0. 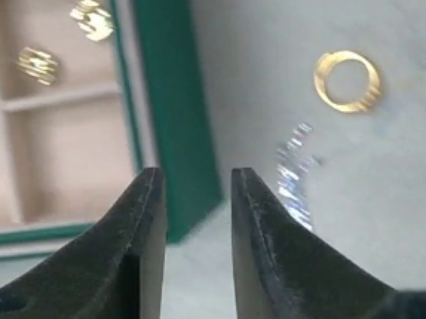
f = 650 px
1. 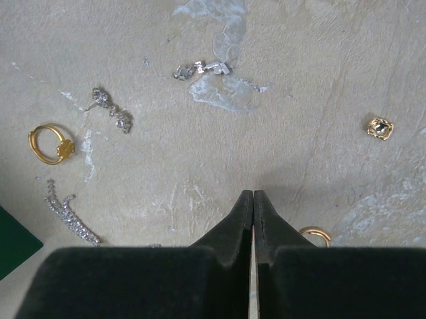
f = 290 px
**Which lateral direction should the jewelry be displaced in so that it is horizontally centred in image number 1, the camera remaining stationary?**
right

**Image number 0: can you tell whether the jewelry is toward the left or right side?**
right

